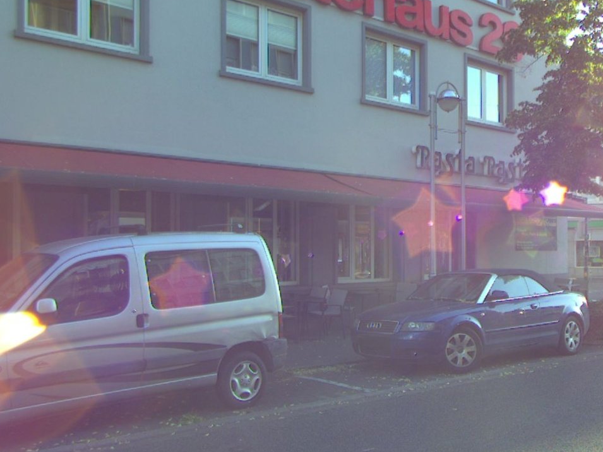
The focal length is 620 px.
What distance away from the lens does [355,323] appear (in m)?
8.53

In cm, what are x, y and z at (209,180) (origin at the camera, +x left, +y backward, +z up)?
(132, -910, 63)

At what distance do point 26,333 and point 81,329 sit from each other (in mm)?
446

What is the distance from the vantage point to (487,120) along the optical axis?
16.1 meters

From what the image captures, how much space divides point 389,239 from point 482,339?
5777 mm

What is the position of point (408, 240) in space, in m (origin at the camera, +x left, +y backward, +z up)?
(-2.45, -14.13, -0.32)

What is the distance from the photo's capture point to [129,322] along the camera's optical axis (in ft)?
18.6

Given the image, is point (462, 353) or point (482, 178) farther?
point (482, 178)

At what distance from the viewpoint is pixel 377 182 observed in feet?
41.2

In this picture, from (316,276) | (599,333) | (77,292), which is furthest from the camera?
(316,276)

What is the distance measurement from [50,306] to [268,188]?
483cm

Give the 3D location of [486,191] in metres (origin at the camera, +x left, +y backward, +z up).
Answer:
(-4.37, -14.47, 0.78)

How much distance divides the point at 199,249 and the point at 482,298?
14.5 feet

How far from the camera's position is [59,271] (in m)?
5.46

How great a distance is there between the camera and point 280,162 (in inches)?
474

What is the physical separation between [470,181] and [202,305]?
34.9ft

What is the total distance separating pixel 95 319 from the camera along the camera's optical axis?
550cm

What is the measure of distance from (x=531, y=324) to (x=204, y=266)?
5.39 meters

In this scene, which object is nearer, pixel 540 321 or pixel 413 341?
pixel 413 341

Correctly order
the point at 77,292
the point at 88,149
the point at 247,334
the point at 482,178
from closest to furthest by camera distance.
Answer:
the point at 247,334
the point at 77,292
the point at 88,149
the point at 482,178

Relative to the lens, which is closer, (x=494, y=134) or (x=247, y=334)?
(x=247, y=334)

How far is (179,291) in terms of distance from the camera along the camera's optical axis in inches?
263

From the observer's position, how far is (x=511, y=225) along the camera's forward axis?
1657 cm
